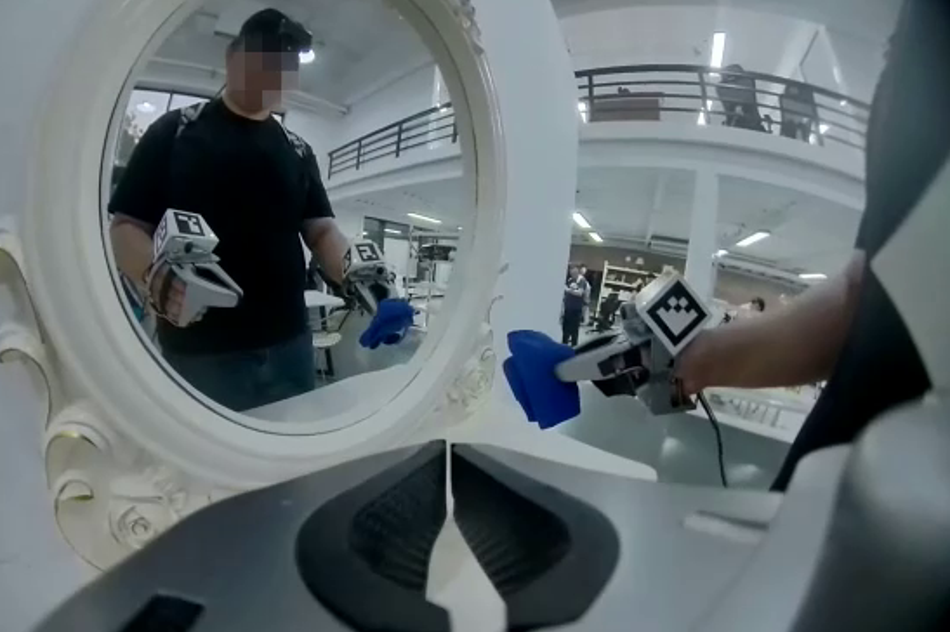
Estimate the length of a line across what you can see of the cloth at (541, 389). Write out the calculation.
Physical span ≈ 13.1 cm
Edges: (535, 331), (546, 428)
Span in the image = √((546 - 535)² + (428 - 331)²) = 98 px
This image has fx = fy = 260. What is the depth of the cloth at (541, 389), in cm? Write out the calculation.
Depth = focal length · physical span / span in the image = 260 · 13.1 / 98 = 34.8 cm
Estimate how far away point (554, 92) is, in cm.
64.6
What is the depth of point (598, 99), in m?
2.333
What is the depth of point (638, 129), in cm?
194.2
